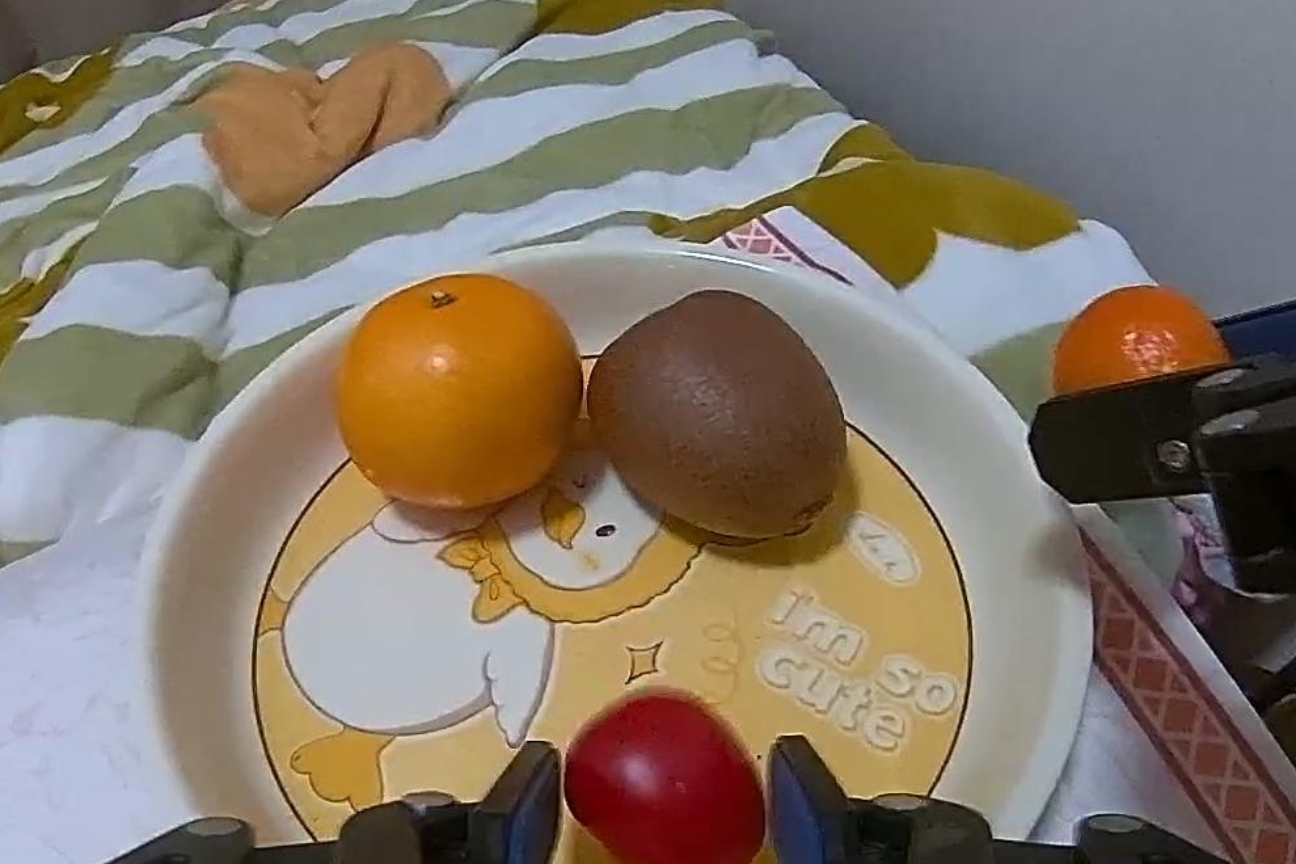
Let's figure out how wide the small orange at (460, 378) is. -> 0.056 m.
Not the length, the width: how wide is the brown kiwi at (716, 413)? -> 0.051 m.
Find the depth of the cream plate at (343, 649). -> 0.210 m.
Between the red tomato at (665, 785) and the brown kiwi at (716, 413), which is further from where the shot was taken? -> The brown kiwi.
